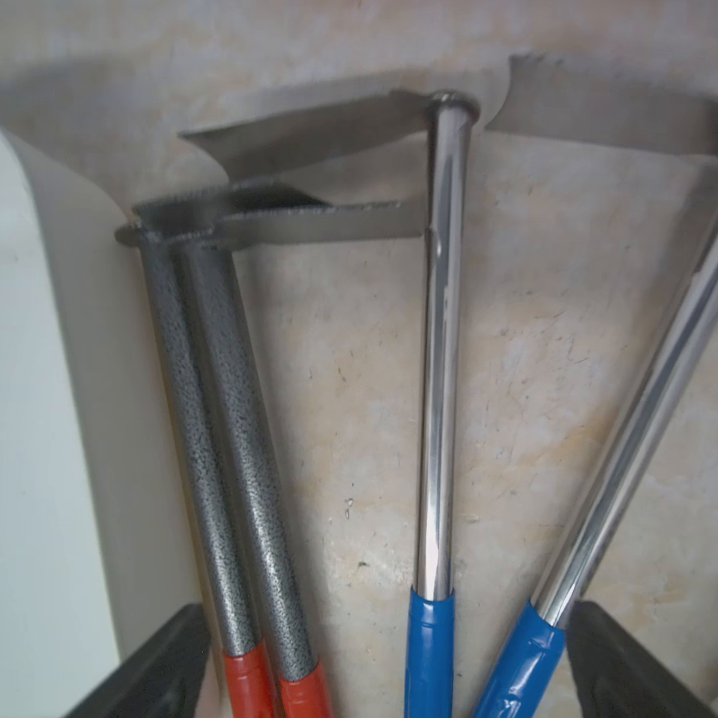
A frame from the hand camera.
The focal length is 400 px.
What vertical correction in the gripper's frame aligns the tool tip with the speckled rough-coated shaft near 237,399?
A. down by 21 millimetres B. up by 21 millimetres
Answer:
A. down by 21 millimetres
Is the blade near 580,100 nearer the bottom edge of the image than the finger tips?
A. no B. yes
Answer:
A. no
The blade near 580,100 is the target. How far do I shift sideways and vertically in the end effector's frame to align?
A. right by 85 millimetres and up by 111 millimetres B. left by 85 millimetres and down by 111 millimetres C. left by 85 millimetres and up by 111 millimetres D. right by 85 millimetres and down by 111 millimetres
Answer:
A. right by 85 millimetres and up by 111 millimetres
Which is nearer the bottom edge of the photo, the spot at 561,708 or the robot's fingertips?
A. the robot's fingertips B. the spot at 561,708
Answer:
B. the spot at 561,708
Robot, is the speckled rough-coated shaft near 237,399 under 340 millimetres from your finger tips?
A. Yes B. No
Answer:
A. Yes
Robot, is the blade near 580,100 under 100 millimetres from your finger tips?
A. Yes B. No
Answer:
B. No
